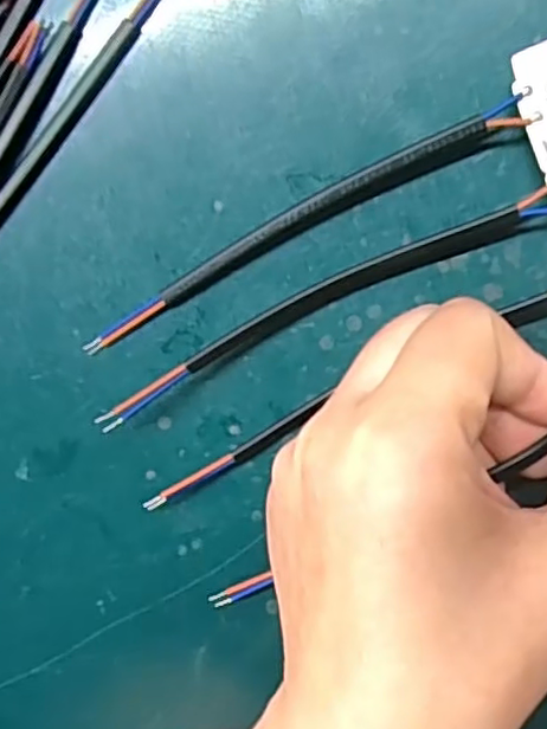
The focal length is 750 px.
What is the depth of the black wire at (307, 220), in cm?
21.2
